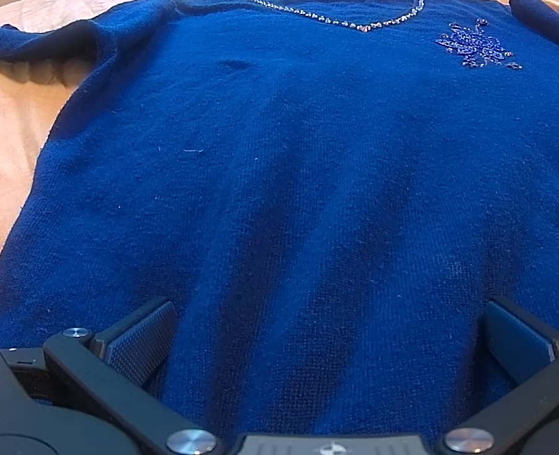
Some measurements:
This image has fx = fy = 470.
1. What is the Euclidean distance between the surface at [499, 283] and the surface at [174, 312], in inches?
4.2
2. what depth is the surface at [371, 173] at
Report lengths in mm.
190
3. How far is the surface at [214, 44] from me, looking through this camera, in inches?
13.2
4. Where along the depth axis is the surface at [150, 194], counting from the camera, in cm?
19.1
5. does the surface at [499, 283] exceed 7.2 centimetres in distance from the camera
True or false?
True.
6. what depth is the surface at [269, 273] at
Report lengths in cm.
15.3
